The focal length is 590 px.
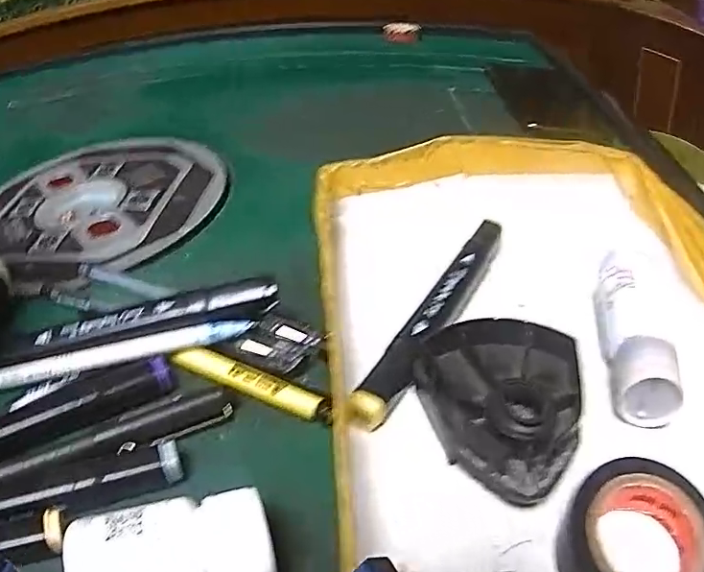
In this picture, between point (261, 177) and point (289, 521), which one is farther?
point (261, 177)

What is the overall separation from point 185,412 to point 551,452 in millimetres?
133

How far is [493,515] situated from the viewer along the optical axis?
18.3 cm

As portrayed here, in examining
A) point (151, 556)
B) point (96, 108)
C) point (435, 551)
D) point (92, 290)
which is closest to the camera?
point (151, 556)

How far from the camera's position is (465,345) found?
8.51 inches

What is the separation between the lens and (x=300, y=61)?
0.58 meters

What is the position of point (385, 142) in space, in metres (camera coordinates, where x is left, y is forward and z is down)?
(-0.027, 0.412, -0.101)

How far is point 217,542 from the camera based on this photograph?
0.15 metres

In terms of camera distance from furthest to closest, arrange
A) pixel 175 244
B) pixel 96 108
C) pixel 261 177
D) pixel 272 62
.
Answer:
1. pixel 272 62
2. pixel 96 108
3. pixel 261 177
4. pixel 175 244

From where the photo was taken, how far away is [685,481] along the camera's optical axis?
0.18 m

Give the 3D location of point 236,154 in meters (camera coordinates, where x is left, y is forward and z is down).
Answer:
(0.076, 0.401, -0.092)

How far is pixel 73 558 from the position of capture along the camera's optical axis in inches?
5.29

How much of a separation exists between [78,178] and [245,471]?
28.5cm

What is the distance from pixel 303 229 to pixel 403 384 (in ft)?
0.43

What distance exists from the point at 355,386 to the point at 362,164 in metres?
0.13

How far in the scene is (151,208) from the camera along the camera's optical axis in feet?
1.13

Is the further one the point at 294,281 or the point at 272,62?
the point at 272,62

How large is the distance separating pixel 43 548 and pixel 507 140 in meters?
0.29

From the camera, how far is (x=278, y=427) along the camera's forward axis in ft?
0.70

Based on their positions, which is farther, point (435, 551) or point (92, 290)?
point (92, 290)

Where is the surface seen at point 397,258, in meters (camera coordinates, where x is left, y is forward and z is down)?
(-0.023, 0.290, -0.014)

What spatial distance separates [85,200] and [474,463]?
0.982 ft

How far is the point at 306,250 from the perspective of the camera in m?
0.31
